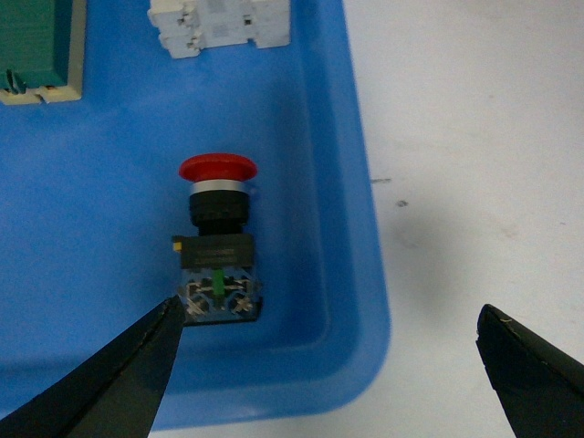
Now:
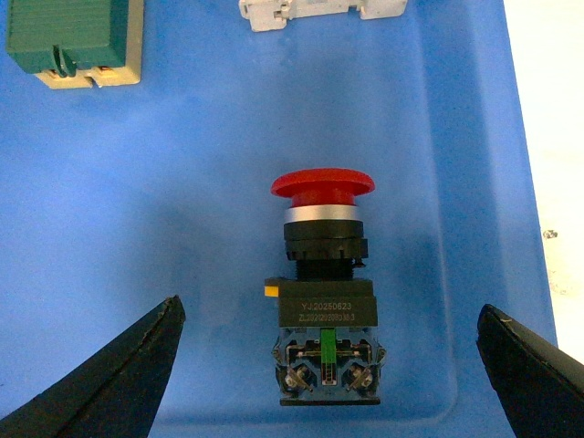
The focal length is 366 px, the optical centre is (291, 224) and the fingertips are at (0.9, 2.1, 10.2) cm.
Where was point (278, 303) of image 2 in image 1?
[181, 252]
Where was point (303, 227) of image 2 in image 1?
[199, 196]
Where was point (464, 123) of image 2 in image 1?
[326, 126]
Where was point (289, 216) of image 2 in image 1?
[191, 190]
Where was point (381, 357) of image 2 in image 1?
[258, 288]
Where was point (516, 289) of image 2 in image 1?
[356, 237]
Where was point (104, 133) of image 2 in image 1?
[52, 139]
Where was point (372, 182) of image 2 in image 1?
[255, 165]
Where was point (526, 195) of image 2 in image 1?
[362, 172]
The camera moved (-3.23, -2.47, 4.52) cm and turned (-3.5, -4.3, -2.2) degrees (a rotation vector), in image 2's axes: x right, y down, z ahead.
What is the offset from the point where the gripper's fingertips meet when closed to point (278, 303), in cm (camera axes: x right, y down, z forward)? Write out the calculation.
In image 1: (181, 252)
Lens distortion: small
Corrected for the turn = (181, 252) rotated by (3.5, 4.3, 2.2) degrees = (210, 226)
Parallax in y = 226 − 303 = -77 px
Pixels from centre = 226 − 224 = 2 px
Depth = (focal length × move down − pixels from centre × move ahead) / parallax = (366 × (-2.47) − 2 × 4.52) / (-77) = (-904.02 − 9.04) / (-77) = -913.06 / (-77) = 11.9 cm
Right of the camera = (x − centre x) × depth / focal length = (278 − 291) × 11.9 / 366 = -0.4 cm
Down from the camera = (y − centre y) × depth / focal length = (303 − 224) × 11.9 / 366 = 2.6 cm
From the fingertips = (right, down, depth) − fingertips = (-0.4, 2.6, 11.9) − (0.9, 2.1, 10.2) = (-1.3, 0.5, 1.7) cm
Is that point where the fingertips would close? maybe
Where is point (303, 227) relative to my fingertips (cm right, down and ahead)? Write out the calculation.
In image 1: (199, 196)
Lens distortion: small
Corrected for the turn = (199, 196) rotated by (3.5, 4.3, 2.2) degrees = (229, 171)
Parallax in x = 229 − 303 = -74 px
Pixels from centre = 229 − 291 = -62 px
Depth = (focal length × move right − pixels from centre × move ahead) / parallax = (366 × (-3.23) − (-62) × 4.52) / (-74) = (-1182.18 − (-280.24)) / (-74) = -901.94 / (-74) = 12.2 cm
Right of the camera = (x − centre x) × depth / focal length = (303 − 291) × 12.2 / 366 = 0.4 cm
Down from the camera = (y − centre y) × depth / focal length = (227 − 224) × 12.2 / 366 = 0.1 cm
From the fingertips = (right, down, depth) − fingertips = (0.4, 0.1, 12.2) − (0.9, 2.1, 10.2) = (-0.5, -2.0, 2.0) cm
Is that point where the fingertips would close? no
